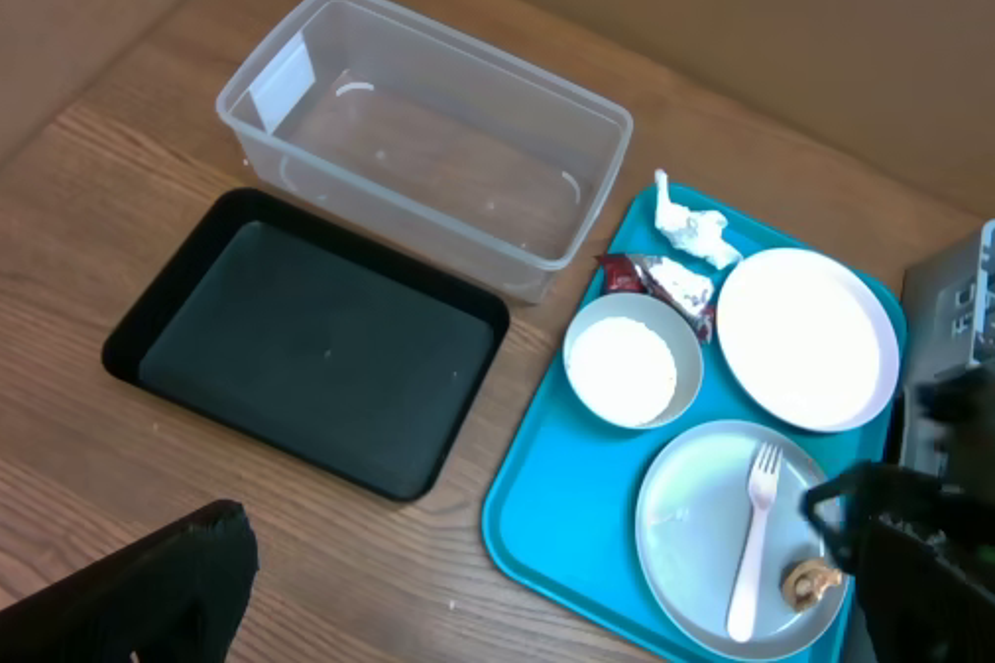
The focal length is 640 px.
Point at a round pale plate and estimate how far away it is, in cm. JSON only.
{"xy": [807, 339], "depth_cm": 62.0}
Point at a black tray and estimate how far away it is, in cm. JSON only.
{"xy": [295, 331], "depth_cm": 53.9}
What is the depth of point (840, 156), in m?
0.740
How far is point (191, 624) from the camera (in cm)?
8.2
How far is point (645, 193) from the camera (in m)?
0.647
